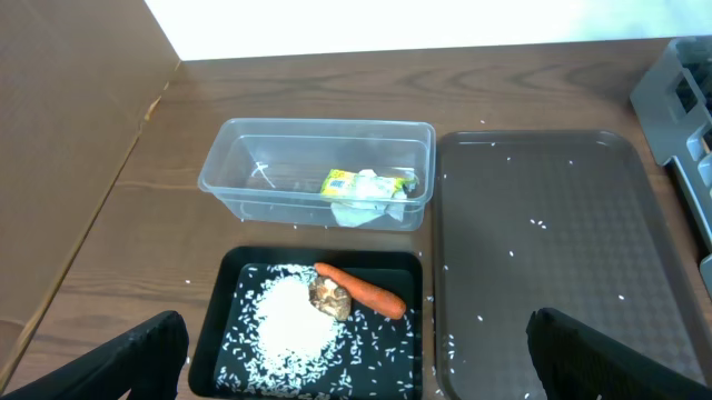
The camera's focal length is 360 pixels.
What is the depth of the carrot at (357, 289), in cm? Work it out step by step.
Actual size ~ 13.2 cm
Endpoints: (315, 268), (404, 312)
Size in pixels = sqrt((404 - 315)**2 + (312 - 268)**2) = 99 px
Distance from the camera = focal length * actual size / size in pixels = 360 * 13.2 / 99 = 48.0 cm
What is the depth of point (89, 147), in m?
0.605
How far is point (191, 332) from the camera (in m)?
0.483
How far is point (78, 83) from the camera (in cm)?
58.1
